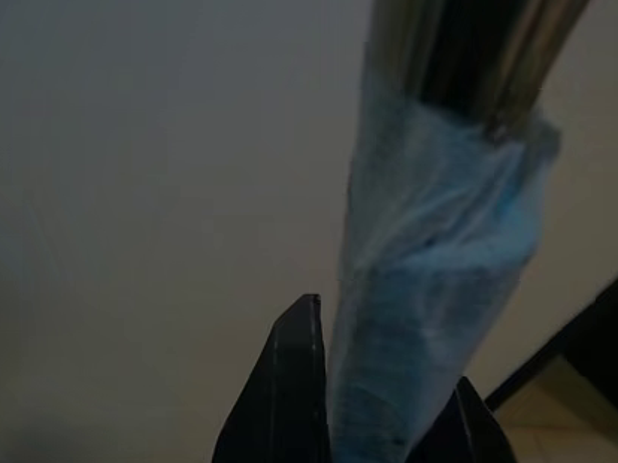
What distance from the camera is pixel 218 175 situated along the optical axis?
37.0 centimetres

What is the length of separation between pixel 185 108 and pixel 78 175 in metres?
0.07

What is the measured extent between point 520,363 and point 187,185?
46.0cm

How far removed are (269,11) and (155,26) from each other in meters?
0.06

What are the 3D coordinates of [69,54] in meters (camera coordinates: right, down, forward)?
(-0.116, -0.086, 0.299)

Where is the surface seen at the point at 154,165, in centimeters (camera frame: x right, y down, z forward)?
(-8.9, -3.8, 35.5)

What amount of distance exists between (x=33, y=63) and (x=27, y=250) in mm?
131

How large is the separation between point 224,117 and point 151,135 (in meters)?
0.04

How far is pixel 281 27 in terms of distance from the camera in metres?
0.31

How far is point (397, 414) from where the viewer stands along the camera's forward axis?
0.06 meters

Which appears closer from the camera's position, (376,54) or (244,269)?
(376,54)

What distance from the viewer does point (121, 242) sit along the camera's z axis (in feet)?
1.28

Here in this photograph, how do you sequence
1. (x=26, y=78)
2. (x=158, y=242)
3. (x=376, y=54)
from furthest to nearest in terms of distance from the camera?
1. (x=158, y=242)
2. (x=26, y=78)
3. (x=376, y=54)

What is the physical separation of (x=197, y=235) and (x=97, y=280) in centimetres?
7.6

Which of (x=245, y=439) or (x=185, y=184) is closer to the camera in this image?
(x=245, y=439)

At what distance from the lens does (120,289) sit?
0.42m

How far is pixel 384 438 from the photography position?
0.212 feet

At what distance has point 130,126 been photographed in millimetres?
334

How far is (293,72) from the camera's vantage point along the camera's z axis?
33.1 centimetres

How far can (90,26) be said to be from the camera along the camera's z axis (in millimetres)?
291

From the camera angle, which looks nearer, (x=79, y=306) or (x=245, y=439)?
(x=245, y=439)

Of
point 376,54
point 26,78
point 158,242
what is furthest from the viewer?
point 158,242

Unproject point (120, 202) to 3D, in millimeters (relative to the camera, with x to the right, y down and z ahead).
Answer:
(-113, -17, 368)
